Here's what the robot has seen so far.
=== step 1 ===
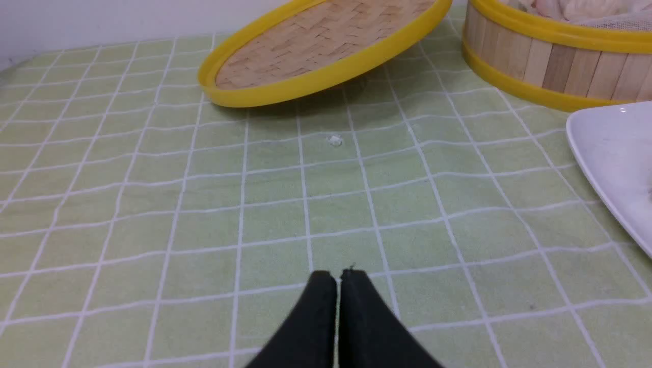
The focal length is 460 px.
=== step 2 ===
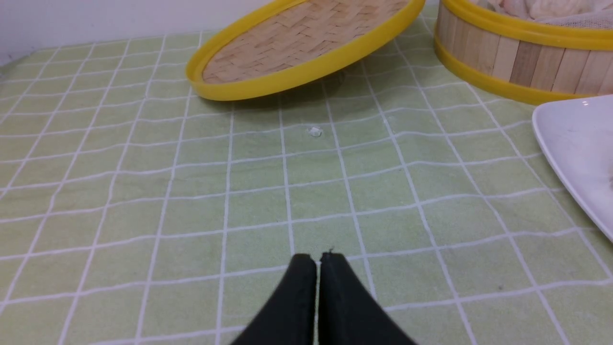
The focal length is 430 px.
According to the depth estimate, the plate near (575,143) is thirty-four centimetres from the camera.
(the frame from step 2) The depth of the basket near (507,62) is thirty-nine centimetres.
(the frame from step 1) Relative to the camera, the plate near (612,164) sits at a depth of thirty-four centimetres.
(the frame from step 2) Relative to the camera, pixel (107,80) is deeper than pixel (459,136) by thirteen centimetres.
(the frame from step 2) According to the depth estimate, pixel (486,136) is thirty-seven centimetres from the camera.
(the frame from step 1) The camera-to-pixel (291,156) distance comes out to thirty-nine centimetres.
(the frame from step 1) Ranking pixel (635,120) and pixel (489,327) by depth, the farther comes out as pixel (635,120).
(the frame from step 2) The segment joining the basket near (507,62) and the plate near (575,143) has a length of ten centimetres.
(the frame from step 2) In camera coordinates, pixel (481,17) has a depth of thirty-nine centimetres.
